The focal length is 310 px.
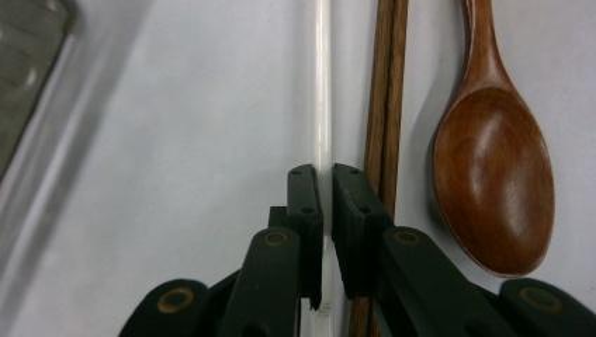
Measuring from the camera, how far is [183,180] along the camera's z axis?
0.120m

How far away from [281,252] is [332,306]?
49 millimetres

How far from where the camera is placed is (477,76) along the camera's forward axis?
106 millimetres

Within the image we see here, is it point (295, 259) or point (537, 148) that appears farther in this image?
point (537, 148)

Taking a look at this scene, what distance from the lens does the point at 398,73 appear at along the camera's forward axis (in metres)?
0.113

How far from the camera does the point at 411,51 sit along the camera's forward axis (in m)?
0.117

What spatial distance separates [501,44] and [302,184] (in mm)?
98

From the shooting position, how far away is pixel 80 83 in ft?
0.386

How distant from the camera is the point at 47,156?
0.119m

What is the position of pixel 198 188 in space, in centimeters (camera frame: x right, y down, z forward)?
(-3.9, 0.8, 12.0)

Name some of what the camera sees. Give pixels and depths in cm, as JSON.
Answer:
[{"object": "wooden spoon", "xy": [496, 190], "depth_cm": 11.3}, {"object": "white chopstick", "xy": [321, 106], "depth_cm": 11.6}]

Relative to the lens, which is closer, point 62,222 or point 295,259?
point 295,259

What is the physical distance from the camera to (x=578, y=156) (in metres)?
0.119

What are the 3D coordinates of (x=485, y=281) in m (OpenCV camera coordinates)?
(0.071, 0.043, 0.115)

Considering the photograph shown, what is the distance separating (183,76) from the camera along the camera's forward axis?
118 millimetres

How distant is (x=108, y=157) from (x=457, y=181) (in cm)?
13.4

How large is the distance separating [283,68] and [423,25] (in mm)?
57
